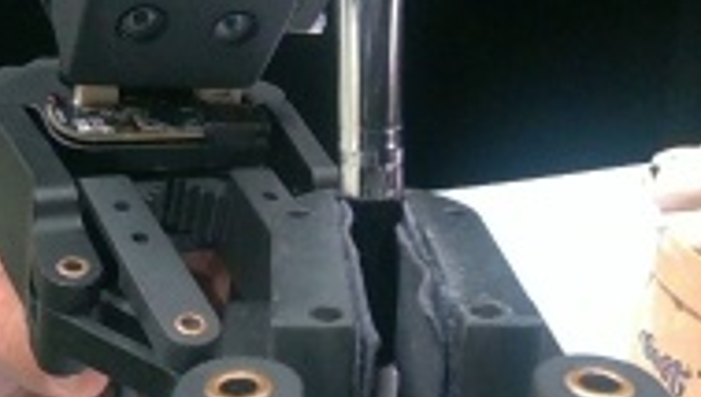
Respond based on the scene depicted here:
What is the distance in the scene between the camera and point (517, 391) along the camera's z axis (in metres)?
0.076

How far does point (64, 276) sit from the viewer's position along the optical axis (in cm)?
12.7

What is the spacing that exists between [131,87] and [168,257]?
0.167ft

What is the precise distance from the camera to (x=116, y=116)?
0.165 m

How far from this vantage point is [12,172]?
148 millimetres

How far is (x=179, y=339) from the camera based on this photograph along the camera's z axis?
0.120 metres

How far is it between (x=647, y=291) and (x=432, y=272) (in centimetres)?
24.0

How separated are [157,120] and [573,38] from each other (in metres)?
1.094

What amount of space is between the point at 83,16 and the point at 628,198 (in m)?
0.429

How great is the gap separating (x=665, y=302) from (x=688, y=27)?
105.4 cm

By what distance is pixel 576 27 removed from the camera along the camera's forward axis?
117.5 cm

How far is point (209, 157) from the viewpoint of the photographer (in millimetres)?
169

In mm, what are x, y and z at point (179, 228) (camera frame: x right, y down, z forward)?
(-37, 6, 173)

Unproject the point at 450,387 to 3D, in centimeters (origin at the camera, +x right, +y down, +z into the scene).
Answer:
(0.9, 1.8, 7.6)

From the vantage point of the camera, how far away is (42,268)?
127 millimetres

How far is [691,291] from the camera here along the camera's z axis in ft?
0.886

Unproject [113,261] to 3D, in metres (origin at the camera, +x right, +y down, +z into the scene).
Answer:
(-0.042, 0.011, 0.139)
